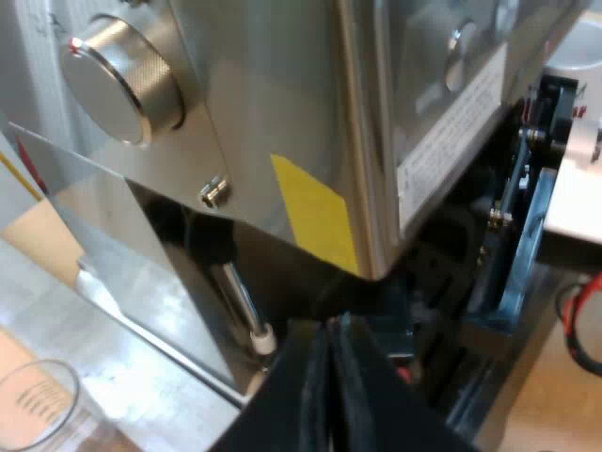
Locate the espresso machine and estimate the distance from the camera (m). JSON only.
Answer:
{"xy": [273, 113], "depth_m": 0.153}

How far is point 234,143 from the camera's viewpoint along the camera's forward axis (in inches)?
6.95

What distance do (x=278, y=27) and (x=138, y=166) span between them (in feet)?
0.39

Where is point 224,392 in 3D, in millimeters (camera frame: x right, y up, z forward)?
(-52, -94, 355)

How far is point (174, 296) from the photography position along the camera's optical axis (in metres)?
0.31

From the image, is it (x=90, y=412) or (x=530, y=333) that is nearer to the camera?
(x=90, y=412)

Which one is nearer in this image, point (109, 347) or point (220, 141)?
point (220, 141)

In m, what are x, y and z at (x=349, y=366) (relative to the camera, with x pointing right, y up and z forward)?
(0.007, -0.021, 0.095)

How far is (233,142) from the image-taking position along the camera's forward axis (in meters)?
0.18

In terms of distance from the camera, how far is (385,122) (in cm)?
14.3

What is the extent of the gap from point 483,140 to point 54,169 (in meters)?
0.22

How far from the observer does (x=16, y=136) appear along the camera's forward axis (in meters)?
0.30

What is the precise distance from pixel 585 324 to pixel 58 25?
1.233ft

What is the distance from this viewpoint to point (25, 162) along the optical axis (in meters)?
0.32

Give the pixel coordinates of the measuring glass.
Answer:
(38, 405)

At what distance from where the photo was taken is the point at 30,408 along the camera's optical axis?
0.32 m

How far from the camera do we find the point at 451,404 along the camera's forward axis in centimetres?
32.3

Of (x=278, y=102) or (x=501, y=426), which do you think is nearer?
(x=278, y=102)

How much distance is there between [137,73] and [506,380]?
0.884 feet
